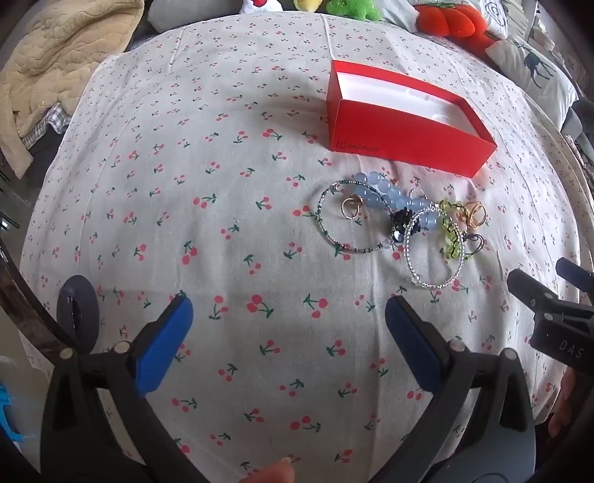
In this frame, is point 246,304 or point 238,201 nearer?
point 246,304

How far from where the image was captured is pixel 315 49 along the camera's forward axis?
0.966 ft

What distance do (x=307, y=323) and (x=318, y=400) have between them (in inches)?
2.05

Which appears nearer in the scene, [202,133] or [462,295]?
[462,295]

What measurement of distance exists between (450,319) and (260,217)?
0.164 m

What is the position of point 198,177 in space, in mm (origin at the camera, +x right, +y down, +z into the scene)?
(-77, -49, 182)

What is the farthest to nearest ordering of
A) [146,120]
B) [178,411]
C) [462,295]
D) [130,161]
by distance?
1. [146,120]
2. [130,161]
3. [462,295]
4. [178,411]

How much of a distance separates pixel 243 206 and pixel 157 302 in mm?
97

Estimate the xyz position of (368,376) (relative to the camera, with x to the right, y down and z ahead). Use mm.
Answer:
(51, 89, 116)

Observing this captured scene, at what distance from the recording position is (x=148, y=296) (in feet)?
0.464

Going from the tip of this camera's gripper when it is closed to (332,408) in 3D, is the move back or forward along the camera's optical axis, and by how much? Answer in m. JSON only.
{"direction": "back", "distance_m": 0.022}

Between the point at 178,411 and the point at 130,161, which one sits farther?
the point at 130,161

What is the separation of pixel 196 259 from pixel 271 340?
7.6 cm

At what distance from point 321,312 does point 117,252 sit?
0.569ft

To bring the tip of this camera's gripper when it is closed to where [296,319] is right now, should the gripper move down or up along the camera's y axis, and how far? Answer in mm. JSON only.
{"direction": "down", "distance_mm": 18}

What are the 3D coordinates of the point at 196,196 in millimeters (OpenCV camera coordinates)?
(-73, -30, 173)

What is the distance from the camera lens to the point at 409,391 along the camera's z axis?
0.108 metres

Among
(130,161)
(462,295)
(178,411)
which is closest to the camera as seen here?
(178,411)

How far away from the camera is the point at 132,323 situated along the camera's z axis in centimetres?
13.3

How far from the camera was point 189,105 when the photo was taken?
0.755 ft

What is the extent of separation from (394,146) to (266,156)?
117mm

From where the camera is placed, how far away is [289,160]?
188mm

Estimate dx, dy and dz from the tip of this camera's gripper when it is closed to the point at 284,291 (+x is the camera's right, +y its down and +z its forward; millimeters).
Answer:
(-1, 2, 13)

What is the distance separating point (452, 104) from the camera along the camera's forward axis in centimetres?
19.1

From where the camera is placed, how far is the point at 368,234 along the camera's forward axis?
0.163m

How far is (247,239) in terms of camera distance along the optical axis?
16.1cm

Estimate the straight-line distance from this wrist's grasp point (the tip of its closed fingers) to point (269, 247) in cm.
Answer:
4.0
